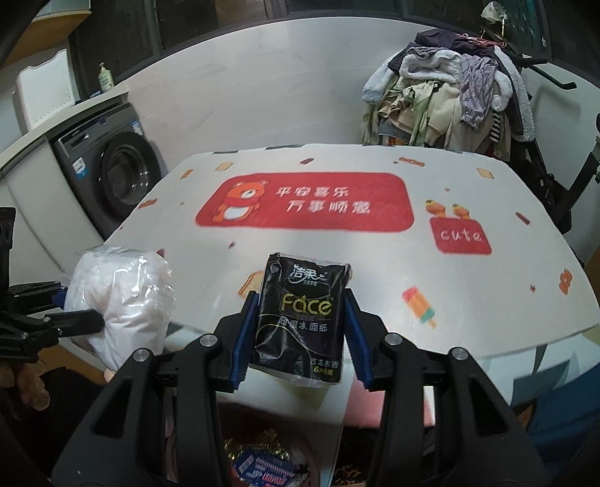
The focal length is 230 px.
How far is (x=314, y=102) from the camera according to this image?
105.2 centimetres

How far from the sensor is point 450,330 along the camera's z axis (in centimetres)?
18.9

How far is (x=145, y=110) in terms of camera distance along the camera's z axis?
3.159 ft

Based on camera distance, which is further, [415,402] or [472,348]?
[472,348]

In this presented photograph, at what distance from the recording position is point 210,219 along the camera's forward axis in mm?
396

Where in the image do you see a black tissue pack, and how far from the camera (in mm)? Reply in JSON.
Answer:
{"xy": [302, 318], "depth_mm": 105}

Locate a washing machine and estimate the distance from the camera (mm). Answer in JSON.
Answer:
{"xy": [112, 176], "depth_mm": 866}

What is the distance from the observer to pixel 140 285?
0.131m

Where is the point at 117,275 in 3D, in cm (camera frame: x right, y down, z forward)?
(-13.4, 2.6, 12.9)

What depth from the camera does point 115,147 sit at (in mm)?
781

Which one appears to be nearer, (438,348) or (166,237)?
(438,348)

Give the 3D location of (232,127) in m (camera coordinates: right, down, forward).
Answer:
(-0.373, -0.619, 1.122)

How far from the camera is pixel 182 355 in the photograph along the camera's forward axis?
0.220 ft

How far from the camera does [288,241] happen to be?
1.060ft

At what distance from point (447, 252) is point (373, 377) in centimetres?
26.4

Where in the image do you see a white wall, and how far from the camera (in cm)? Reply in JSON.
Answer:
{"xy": [244, 113], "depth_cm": 107.5}

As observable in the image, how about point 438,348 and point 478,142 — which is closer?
point 438,348

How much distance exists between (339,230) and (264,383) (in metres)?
0.221

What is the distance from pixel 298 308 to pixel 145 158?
135.6 cm

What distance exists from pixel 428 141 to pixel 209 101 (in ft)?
3.491
